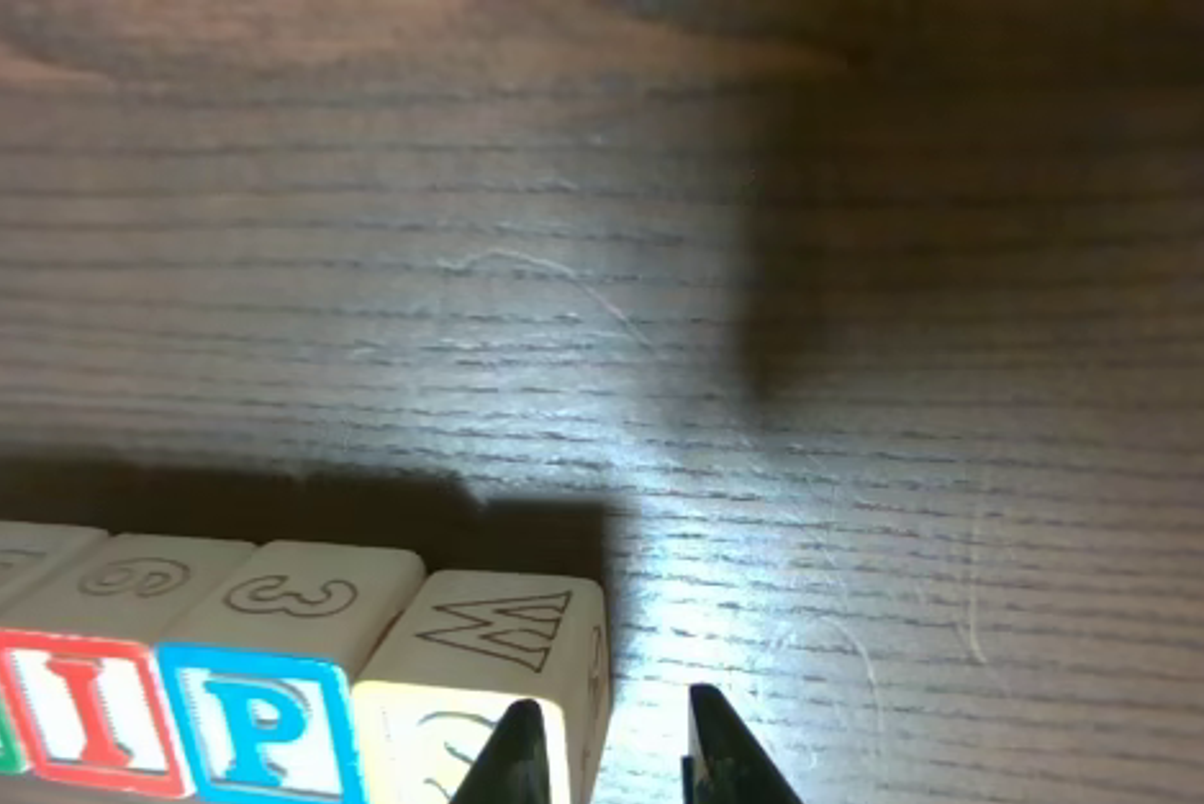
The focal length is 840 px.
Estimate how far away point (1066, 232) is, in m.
0.101
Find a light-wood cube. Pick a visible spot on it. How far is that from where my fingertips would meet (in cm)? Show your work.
Where the fingertips would meet: at (590, 764), depth ≈ 9.5 cm
Light-wood cube: at (68, 643), depth ≈ 12.1 cm
Forward = object depth - fingertip depth = 12.1 - 9.5 = 2.6 cm
Right of the fingertips ≈ -7.7 cm
Down from the fingertips ≈ -0.8 cm
Total distance = sqrt(forward^2 + right^2 + down^2) = sqrt(2.6^2 + (-7.7)^2 + (-0.8)^2) = 8.2 cm
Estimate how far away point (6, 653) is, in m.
0.125
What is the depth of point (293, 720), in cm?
11.8
